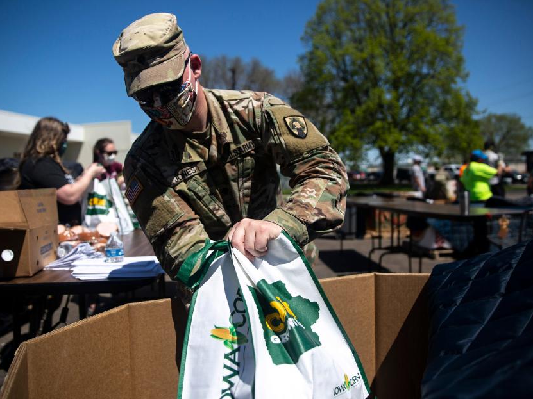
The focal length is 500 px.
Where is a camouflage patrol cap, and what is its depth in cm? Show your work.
Location: (151, 51)
Edges: (127, 95), (172, 15)
Apparent size = sqrt((172 - 127)^2 + (95 - 15)^2) = 92 px
Physical size ≈ 19.1 cm
Depth = focal length * physical size / apparent size = 500 * 19.1 / 92 = 103.8 cm
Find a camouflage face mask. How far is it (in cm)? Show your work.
Location: (174, 107)
Edges: (156, 122), (197, 88)
Apparent size = sqrt((197 - 156)^2 + (122 - 88)^2) = 53 px
Physical size ≈ 11.8 cm
Depth = focal length * physical size / apparent size = 500 * 11.8 / 53 = 111.3 cm
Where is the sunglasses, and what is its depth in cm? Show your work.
Location: (161, 91)
Edges: (140, 103), (191, 55)
Apparent size = sqrt((191 - 140)^2 + (103 - 55)^2) = 70 px
Physical size ≈ 15.0 cm
Depth = focal length * physical size / apparent size = 500 * 15.0 / 70 = 107.1 cm
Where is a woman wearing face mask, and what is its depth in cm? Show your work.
Location: (54, 170)
Edges: (36, 123), (78, 223)
Apparent size = sqrt((78 - 36)^2 + (223 - 123)^2) = 108 px
Physical size ≈ 47.0 cm
Depth = focal length * physical size / apparent size = 500 * 47.0 / 108 = 217.6 cm
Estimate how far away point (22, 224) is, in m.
1.383
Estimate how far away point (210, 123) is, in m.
1.262
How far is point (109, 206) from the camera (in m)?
2.283
